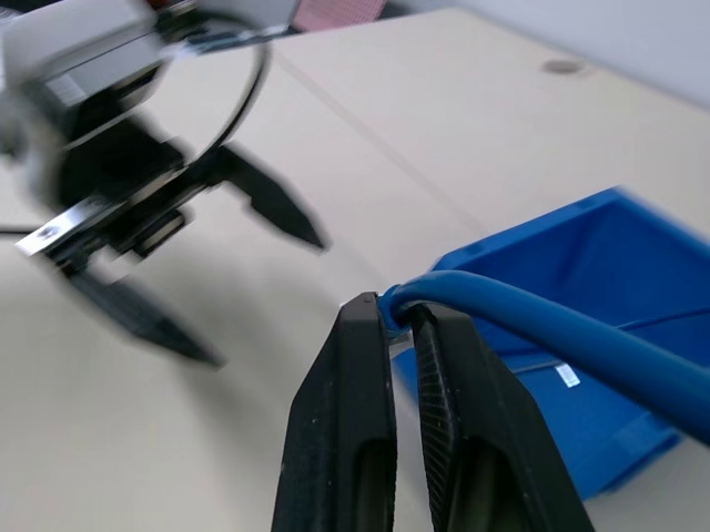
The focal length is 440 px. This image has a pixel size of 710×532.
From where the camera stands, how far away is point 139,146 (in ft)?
0.584

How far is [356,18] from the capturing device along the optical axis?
0.853m

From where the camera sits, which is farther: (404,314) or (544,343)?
(404,314)

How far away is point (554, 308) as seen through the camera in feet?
0.202

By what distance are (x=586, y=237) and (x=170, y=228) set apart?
0.226 metres

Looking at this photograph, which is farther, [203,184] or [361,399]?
[203,184]

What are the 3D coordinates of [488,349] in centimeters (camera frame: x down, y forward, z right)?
(1.3, 7.3, 2.3)

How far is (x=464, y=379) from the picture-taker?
0.067 m

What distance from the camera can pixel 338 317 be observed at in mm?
82

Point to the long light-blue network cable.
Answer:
[556,327]

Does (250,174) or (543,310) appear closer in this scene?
(543,310)

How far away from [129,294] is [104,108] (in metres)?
0.074

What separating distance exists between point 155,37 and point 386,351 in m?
0.144

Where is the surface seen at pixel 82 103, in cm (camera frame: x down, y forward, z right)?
(-5.4, 13.9, -8.7)

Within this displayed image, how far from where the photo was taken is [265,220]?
0.224 m

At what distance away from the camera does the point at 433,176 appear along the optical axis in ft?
1.348

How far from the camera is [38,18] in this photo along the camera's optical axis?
0.134 metres
